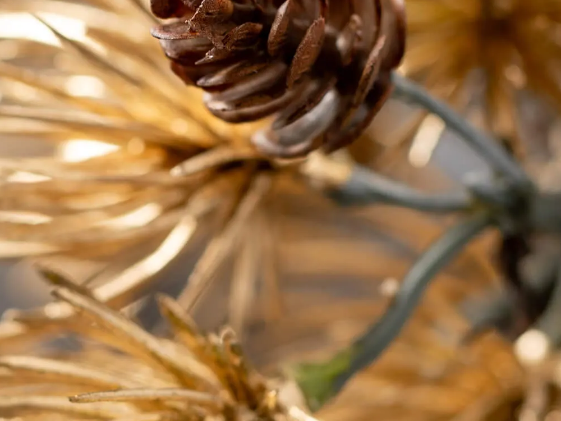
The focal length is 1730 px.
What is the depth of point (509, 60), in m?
0.184
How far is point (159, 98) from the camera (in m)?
0.160
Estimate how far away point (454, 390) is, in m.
0.195
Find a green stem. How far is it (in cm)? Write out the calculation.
Position in the image: (391, 318)
Opposite edges: (306, 399), (485, 213)
Size in pixels = sqrt((485 - 306)^2 + (399 - 213)^2) = 258 px
Physical size: about 2.4 cm
Distance from the camera = focal length * physical size / size in pixels = 1730 * 2.4 / 258 = 16.1 cm
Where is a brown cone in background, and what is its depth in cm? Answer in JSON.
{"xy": [284, 35], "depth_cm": 14.1}
